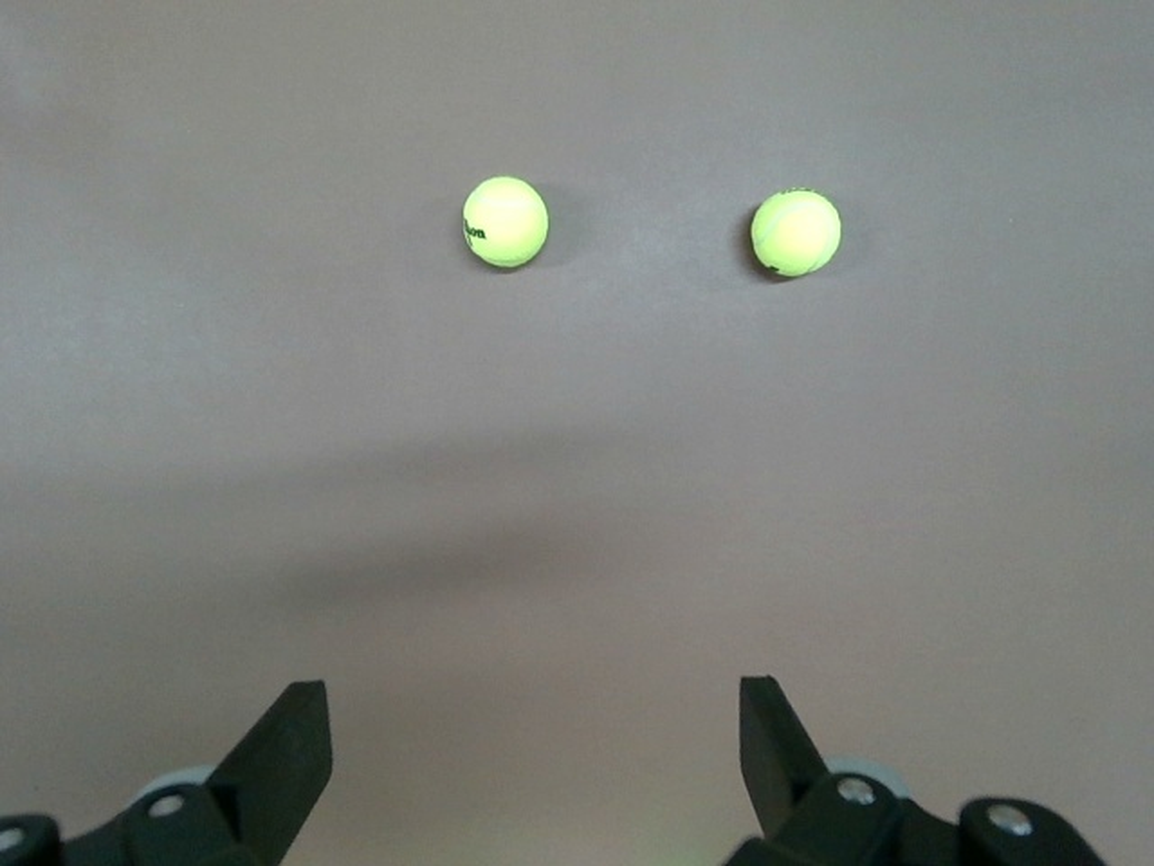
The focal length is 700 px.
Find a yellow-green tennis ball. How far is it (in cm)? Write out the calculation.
Location: (507, 217)
Opposite edges: (505, 177), (505, 266)
Span in pixels = 266 − 177 = 89 px
True span ≈ 6.7 cm
Distance = focal length × true span ÷ span in pixels = 700 × 6.7 ÷ 89 = 52.7 cm
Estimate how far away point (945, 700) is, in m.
0.639
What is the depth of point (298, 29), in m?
0.562
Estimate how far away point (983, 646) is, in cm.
63.1
